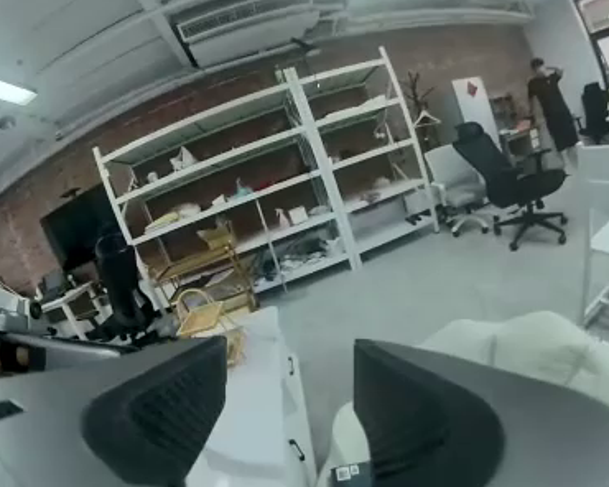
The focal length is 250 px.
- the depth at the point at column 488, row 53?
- around 2.77 m
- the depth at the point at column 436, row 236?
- around 2.47 m
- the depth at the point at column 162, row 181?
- around 2.06 m
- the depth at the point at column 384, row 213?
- around 3.06 m
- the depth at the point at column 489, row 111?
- around 2.36 m
